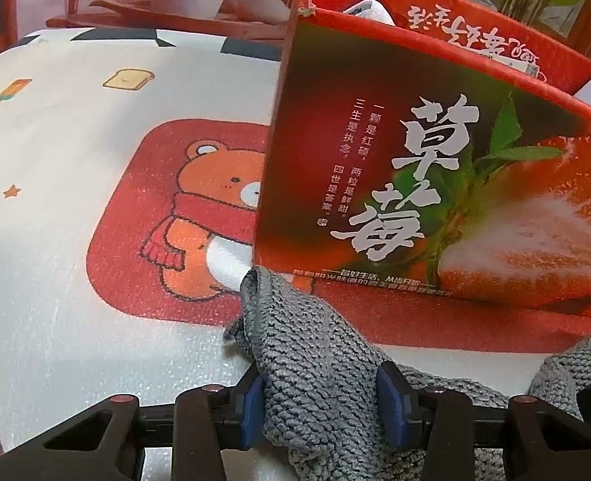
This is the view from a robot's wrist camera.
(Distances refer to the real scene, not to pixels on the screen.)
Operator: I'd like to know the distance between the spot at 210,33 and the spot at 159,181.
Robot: 44.9 centimeters
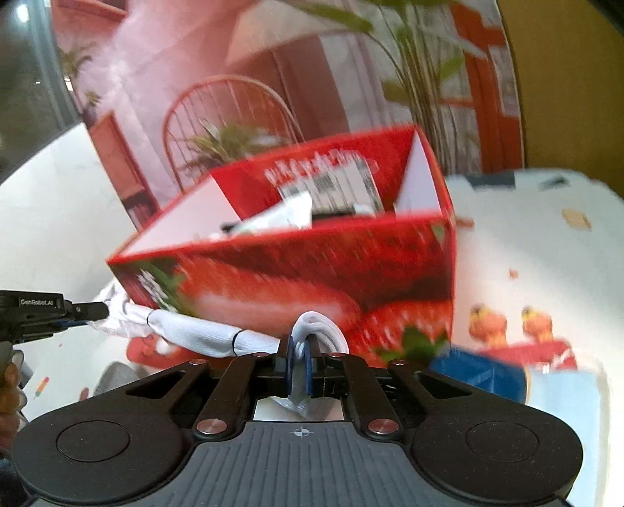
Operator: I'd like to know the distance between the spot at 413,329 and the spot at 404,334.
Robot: 0.8 centimeters
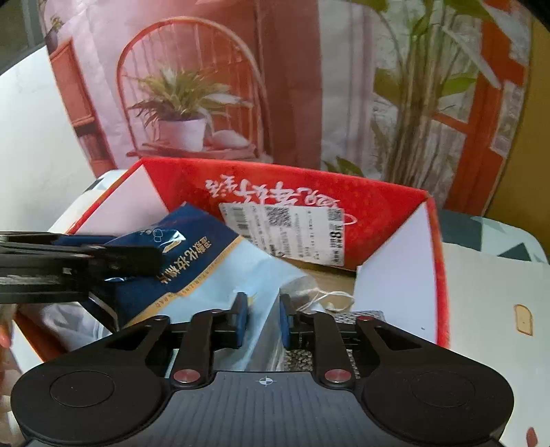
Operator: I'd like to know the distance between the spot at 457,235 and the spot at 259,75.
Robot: 44.0 centimeters
